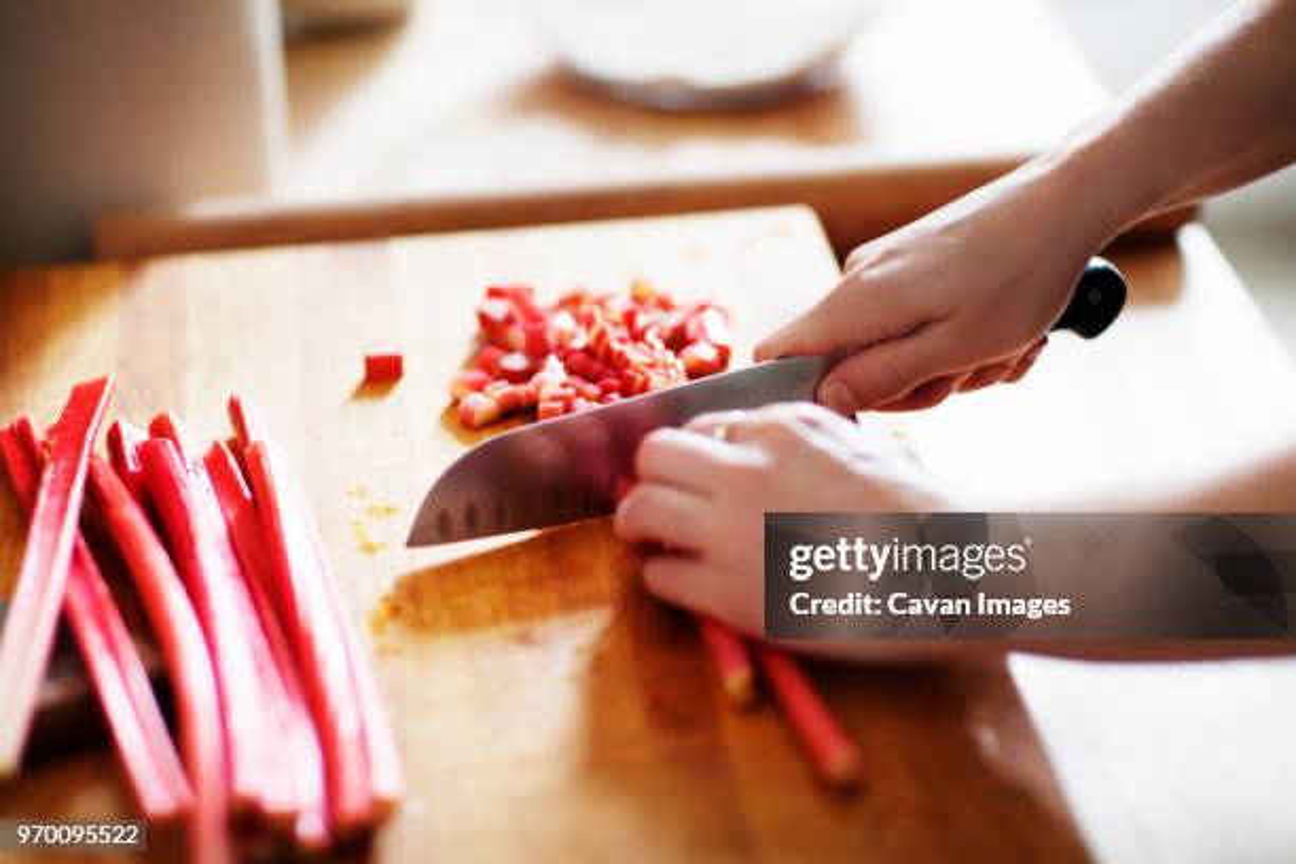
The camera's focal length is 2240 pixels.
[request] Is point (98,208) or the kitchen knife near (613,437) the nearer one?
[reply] The kitchen knife near (613,437) is nearer the lens.
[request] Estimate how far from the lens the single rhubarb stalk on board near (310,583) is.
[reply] Its depth is about 840 mm.
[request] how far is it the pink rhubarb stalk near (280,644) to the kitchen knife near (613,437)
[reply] About 164 mm apart.
